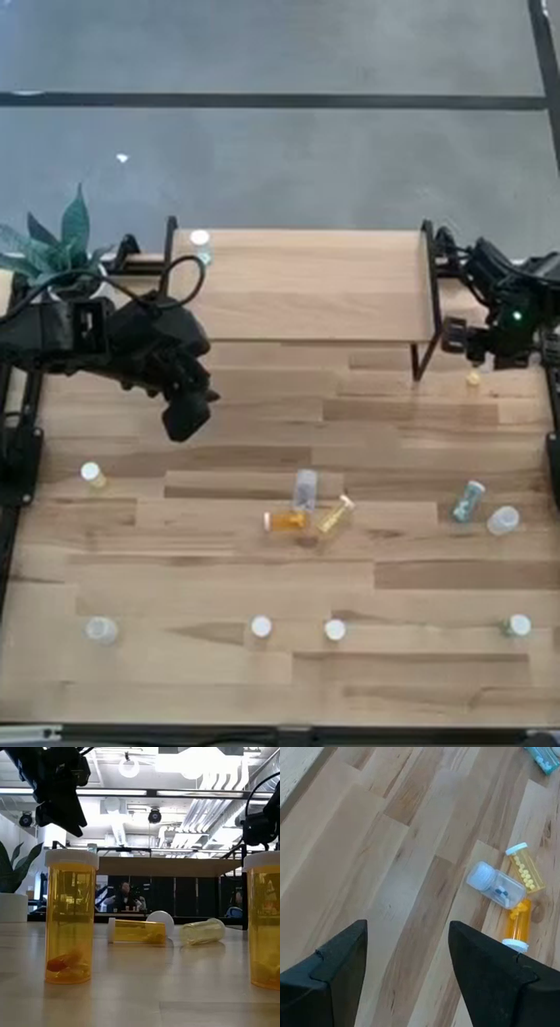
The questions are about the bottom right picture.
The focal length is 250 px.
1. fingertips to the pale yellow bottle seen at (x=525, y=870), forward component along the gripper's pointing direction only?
22.1 cm.
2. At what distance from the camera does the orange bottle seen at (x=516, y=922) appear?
30.1 cm.
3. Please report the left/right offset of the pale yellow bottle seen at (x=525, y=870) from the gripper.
Right 16.7 cm.
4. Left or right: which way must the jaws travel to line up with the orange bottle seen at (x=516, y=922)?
Right.
